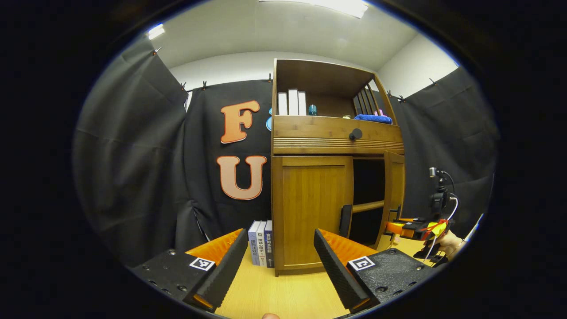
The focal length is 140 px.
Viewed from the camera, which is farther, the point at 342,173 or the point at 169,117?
the point at 169,117

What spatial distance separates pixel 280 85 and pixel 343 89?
420mm

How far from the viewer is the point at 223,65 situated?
4.637 ft

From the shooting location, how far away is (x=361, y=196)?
1.466 feet

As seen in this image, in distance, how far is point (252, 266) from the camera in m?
0.508

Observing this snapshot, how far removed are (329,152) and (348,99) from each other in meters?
0.723

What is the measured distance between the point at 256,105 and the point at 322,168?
2.246ft

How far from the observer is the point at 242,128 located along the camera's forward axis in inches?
32.98

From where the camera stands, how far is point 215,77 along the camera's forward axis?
1389 millimetres

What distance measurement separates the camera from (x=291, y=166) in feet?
1.415

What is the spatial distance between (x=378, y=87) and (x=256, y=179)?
3.127 feet

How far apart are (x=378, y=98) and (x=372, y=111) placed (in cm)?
50.3

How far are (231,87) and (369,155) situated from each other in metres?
1.044

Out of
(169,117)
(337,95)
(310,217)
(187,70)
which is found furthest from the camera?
(187,70)

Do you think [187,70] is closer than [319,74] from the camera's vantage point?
No

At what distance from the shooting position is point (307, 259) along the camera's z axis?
1.338 feet

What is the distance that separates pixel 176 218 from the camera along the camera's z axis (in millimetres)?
597

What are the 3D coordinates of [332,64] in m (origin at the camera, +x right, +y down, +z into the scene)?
(0.272, -0.605, 0.570)

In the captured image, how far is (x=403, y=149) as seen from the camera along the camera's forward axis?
44.1cm

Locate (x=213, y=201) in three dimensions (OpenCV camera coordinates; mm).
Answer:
(-467, 304, 841)

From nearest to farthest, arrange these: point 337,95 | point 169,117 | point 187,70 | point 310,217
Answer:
point 310,217
point 169,117
point 337,95
point 187,70

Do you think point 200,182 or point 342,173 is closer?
point 342,173

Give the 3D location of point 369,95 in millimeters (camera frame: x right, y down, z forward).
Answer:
(555, -476, 684)
